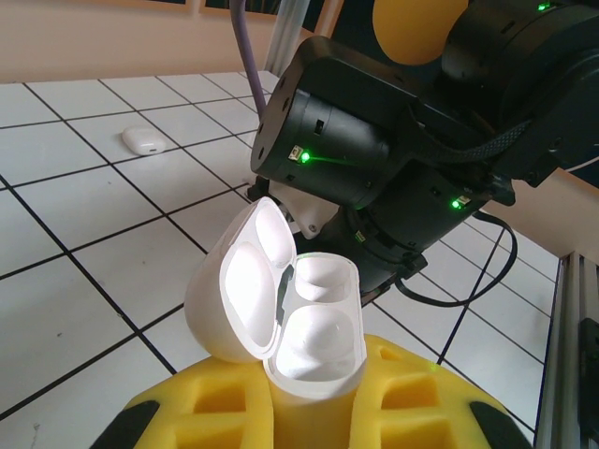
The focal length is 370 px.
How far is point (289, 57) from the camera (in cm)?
85.1
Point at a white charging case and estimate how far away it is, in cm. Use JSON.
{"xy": [273, 306], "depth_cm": 8.4}
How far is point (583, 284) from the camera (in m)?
0.581
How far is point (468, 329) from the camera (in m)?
0.411
